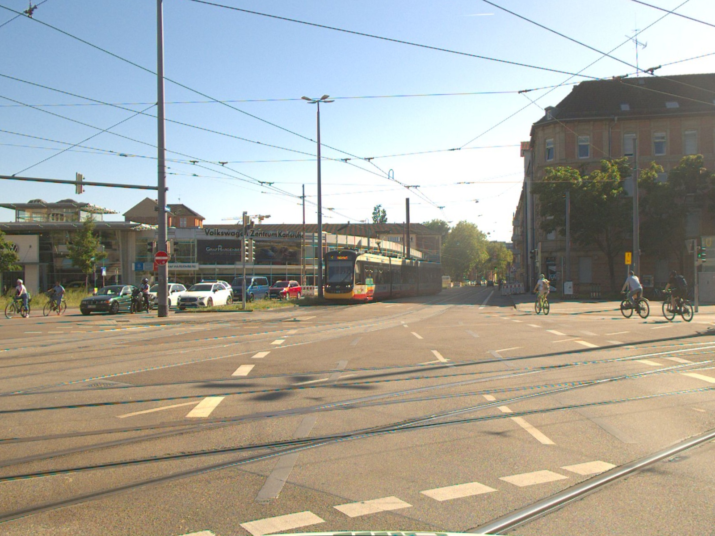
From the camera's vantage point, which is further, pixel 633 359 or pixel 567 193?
pixel 567 193

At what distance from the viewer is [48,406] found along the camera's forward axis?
8.80 m

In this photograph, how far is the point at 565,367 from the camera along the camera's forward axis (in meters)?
12.1

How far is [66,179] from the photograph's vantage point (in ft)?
105

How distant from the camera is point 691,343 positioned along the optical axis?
1653 centimetres

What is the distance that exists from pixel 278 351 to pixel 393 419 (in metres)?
7.61

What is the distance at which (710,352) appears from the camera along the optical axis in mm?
14590

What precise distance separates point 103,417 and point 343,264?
39199 millimetres

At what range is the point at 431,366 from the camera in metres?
12.5

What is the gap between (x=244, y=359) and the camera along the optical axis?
531 inches

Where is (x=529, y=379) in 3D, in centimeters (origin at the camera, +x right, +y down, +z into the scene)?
(256, 158, 1073)

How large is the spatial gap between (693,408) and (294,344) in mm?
10180

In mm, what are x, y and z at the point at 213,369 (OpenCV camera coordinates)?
(-2437, 1638, 12228)

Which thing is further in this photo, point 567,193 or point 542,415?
point 567,193

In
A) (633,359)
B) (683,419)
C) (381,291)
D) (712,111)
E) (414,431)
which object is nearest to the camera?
(414,431)

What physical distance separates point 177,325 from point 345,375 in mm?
14401

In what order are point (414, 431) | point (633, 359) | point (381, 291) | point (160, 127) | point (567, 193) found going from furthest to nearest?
point (567, 193) > point (381, 291) > point (160, 127) > point (633, 359) > point (414, 431)

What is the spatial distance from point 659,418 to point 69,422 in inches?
247

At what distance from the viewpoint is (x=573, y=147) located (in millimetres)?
66602

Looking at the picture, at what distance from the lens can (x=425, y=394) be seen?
9.33 m

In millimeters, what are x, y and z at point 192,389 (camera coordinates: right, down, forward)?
(-2279, 1603, 9946)

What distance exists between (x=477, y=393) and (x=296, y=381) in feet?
9.00

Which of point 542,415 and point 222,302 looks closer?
point 542,415
